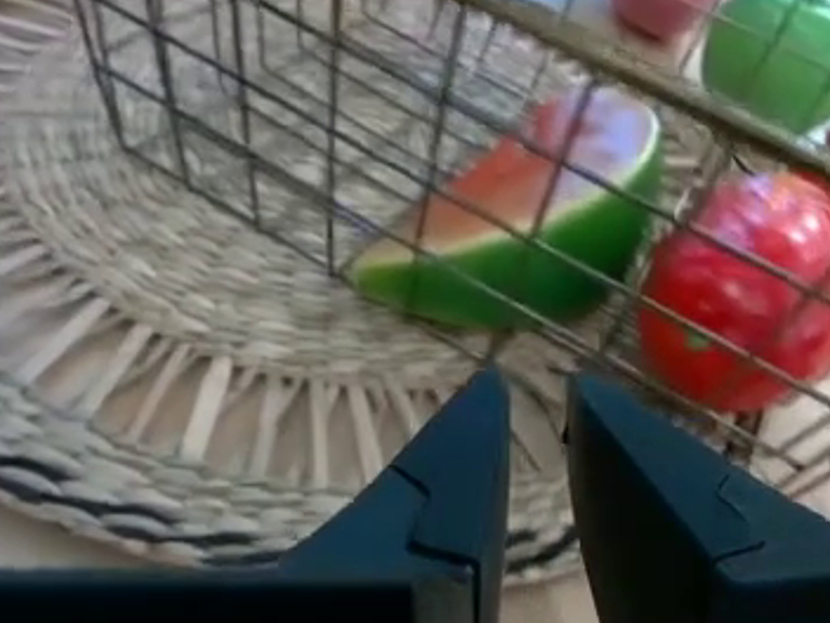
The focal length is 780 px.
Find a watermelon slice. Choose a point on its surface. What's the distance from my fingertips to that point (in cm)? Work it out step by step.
Where the fingertips would meet: pixel (557, 417), depth: about 10.9 cm
Watermelon slice: pixel (593, 227), depth: about 25.2 cm
Forward = object depth - fingertip depth = 25.2 - 10.9 = 14.3 cm
Right of the fingertips: about 2.5 cm
Down from the fingertips: about -3.7 cm
Total distance = sqrt(forward^2 + right^2 + down^2) = sqrt(14.3^2 + 2.5^2 + (-3.7)^2) = 15.0 cm
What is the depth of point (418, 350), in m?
0.248
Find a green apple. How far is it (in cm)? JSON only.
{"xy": [786, 38], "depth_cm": 37.0}
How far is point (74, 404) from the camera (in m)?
0.203
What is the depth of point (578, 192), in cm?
25.7
